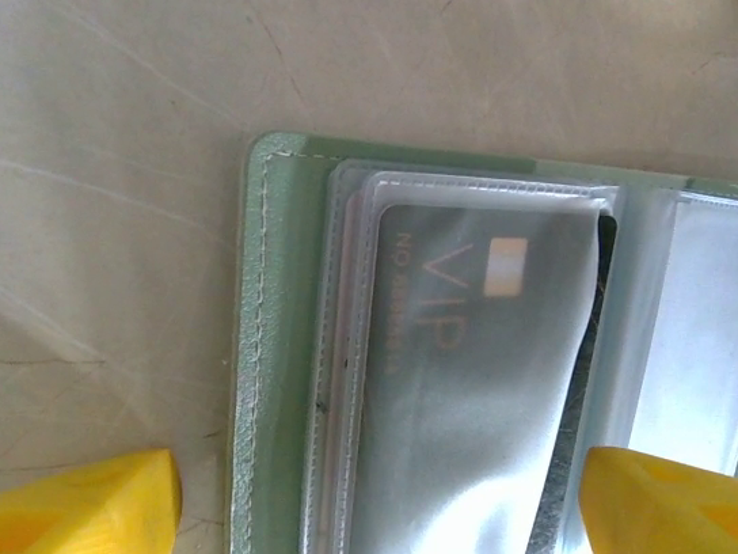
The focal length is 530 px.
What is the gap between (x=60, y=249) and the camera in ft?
0.26

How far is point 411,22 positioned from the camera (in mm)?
94

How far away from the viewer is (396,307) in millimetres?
90

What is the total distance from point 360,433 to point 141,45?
71 millimetres

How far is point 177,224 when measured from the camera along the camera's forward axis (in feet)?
0.28

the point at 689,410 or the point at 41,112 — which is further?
the point at 689,410

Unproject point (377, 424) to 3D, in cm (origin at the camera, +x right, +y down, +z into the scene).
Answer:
(0.2, 2.6, 9.3)

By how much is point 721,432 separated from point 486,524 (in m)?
0.08

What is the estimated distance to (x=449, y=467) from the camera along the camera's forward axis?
99mm

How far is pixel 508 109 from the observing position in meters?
0.11

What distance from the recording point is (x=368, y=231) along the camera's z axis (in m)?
0.09

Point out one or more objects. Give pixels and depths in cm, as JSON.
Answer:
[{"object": "card holder", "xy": [263, 356], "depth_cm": 9.3}]

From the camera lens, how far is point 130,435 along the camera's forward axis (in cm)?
9.0

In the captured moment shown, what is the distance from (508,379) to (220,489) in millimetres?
58

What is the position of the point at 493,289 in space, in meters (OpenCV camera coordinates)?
(0.022, 0.002, 0.095)

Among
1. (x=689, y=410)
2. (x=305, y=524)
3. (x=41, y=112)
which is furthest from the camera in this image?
(x=689, y=410)

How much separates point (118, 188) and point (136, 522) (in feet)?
0.16
